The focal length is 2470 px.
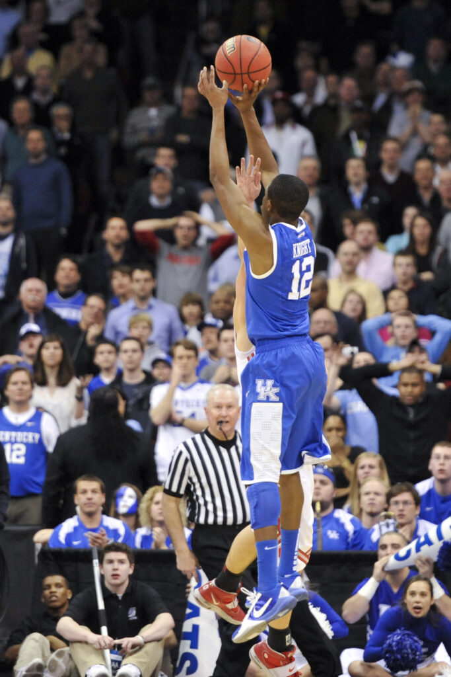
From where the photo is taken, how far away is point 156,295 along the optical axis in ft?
97.8

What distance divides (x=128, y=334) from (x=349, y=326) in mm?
2660

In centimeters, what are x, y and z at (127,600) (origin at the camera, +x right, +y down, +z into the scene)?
(-75, 200, 1889)

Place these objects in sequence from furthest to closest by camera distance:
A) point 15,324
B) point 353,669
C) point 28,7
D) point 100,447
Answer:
point 28,7 → point 15,324 → point 100,447 → point 353,669

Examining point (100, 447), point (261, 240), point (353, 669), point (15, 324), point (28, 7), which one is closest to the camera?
point (261, 240)

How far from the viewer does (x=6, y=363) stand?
84.1ft

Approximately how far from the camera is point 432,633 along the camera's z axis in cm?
1798

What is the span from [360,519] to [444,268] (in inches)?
255

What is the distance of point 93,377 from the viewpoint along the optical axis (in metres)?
25.4

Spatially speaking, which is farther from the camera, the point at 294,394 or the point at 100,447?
the point at 100,447

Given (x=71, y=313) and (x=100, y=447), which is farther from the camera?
(x=71, y=313)

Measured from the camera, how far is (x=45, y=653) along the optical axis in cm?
1853

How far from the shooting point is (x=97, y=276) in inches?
1174

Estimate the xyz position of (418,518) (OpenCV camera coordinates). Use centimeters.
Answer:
(165, 153, 2103)

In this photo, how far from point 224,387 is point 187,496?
100cm

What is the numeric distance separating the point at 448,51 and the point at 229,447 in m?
19.5

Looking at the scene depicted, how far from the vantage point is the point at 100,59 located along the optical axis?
3625 centimetres

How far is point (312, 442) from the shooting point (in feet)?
47.9

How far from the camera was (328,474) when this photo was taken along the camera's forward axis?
21.2 meters

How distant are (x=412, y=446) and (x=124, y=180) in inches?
539

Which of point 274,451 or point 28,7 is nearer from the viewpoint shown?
point 274,451

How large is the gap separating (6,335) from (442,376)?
640cm

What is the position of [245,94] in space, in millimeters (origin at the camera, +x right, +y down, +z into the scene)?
(121, -1441, 14625)
